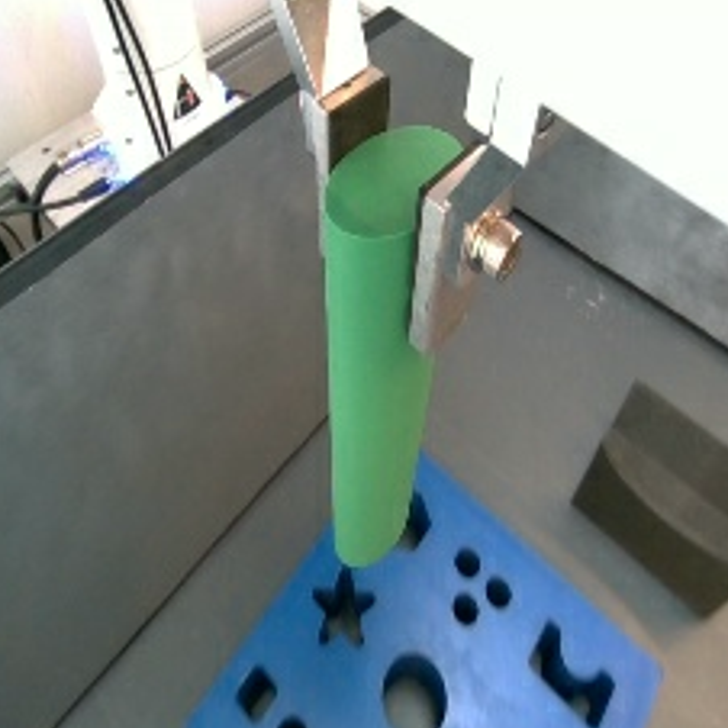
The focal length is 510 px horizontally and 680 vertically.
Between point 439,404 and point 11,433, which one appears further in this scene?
point 439,404

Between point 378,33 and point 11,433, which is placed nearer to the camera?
point 11,433

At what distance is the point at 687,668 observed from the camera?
15.09 inches

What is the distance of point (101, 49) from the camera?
0.52 meters

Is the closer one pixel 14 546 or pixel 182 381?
pixel 14 546

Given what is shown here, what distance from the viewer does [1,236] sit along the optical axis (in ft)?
2.40

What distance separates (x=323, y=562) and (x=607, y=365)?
339mm

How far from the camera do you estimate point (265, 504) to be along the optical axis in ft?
1.49

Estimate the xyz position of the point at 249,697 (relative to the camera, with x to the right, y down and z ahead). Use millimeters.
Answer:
(-82, 180, 356)

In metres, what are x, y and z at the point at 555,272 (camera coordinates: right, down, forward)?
(0.224, -0.080, 0.592)

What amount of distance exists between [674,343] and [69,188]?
724mm

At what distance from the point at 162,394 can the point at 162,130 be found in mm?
254

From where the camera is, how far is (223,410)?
0.43 metres

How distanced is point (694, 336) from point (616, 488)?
0.23m

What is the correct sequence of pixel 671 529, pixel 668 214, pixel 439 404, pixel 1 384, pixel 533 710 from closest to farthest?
pixel 533 710 → pixel 1 384 → pixel 671 529 → pixel 439 404 → pixel 668 214

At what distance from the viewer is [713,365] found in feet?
1.72

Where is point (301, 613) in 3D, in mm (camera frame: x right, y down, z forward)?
(-45, 135, 357)

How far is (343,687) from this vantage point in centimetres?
33.4

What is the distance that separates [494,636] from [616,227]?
39.8cm

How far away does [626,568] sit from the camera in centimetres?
42.2

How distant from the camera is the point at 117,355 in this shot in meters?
0.39

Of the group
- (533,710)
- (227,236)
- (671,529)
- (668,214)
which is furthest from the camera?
(668,214)

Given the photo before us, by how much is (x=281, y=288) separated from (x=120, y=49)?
0.809 ft
